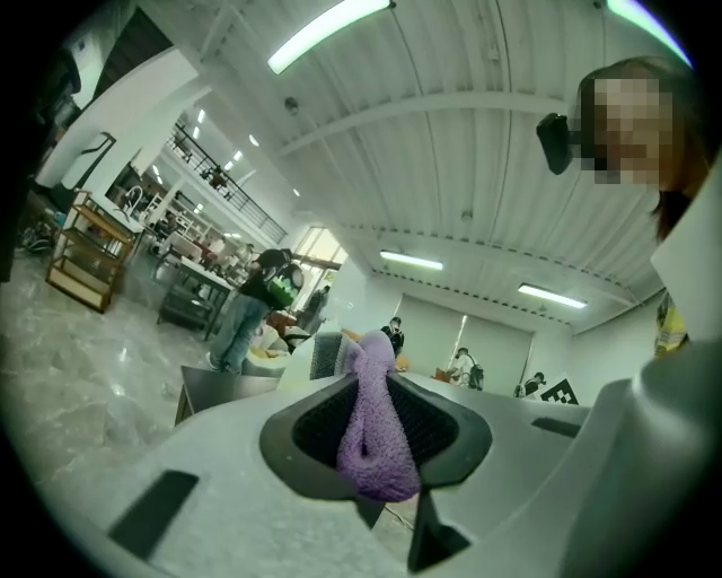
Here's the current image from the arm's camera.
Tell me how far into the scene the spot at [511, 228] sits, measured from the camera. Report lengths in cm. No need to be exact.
180
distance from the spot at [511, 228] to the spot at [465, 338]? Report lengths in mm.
3019
